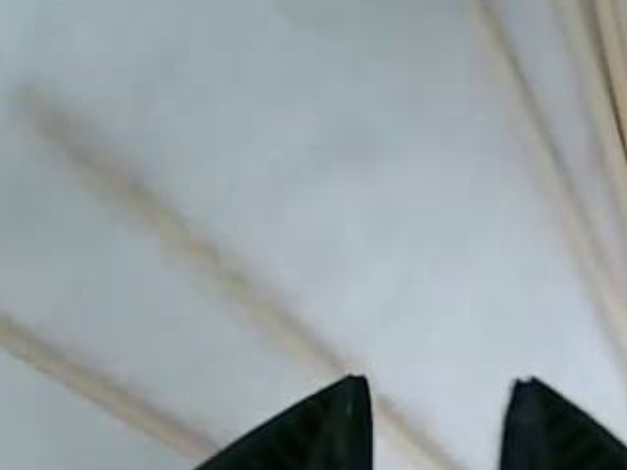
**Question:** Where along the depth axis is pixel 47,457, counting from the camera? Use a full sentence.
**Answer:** In this image, the depth of pixel 47,457 is roughly 9.4 inches.

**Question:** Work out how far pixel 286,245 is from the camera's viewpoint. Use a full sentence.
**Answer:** The distance between the lens and pixel 286,245 is 9.0 inches.

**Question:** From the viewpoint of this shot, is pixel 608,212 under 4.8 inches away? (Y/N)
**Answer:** N

